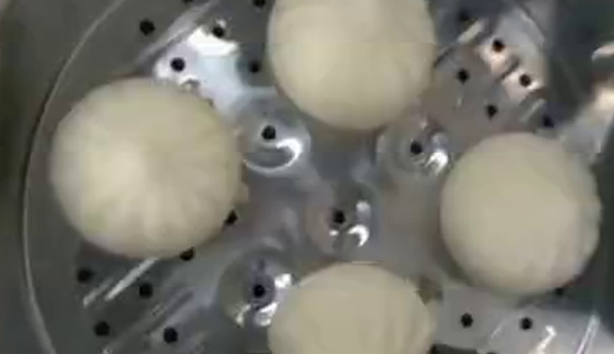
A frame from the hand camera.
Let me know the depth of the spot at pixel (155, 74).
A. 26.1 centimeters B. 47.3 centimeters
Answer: A
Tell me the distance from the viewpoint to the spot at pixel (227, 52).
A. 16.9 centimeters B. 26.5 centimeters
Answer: B
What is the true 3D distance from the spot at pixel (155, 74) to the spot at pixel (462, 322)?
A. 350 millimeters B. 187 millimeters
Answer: B
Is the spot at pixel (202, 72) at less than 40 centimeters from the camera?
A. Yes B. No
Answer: A
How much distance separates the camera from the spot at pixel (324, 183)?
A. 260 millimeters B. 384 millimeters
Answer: A
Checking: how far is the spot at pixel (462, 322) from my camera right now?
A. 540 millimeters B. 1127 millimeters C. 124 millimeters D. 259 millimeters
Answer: D
